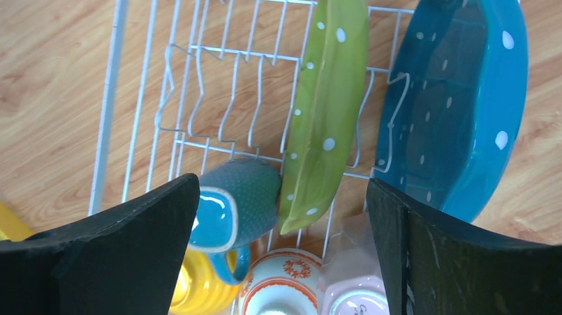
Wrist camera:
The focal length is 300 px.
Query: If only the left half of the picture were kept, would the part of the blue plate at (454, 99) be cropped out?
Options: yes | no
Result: yes
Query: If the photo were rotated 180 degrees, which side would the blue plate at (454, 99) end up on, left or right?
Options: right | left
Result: left
